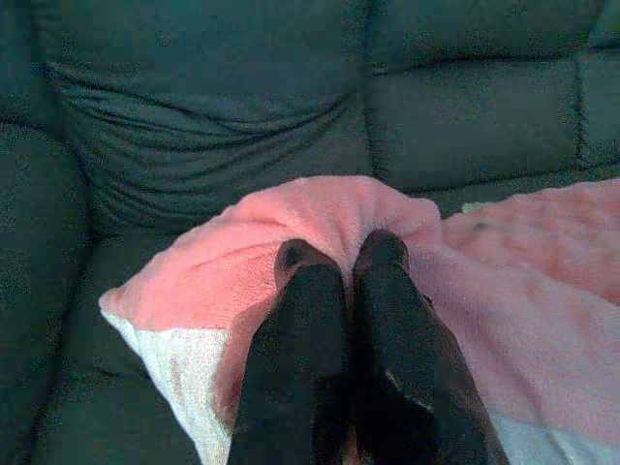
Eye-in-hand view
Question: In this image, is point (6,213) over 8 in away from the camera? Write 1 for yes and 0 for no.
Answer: 1

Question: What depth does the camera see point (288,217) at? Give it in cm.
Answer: Approximately 11.4 cm.

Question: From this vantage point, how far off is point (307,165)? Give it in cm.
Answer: Depth: 62.7 cm.

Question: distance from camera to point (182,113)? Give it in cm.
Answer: Point (182,113) sits about 54.2 cm away.

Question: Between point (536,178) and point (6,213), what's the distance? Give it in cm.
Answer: I'd say 87.6 cm.

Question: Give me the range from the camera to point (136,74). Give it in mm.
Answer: About 513 mm.

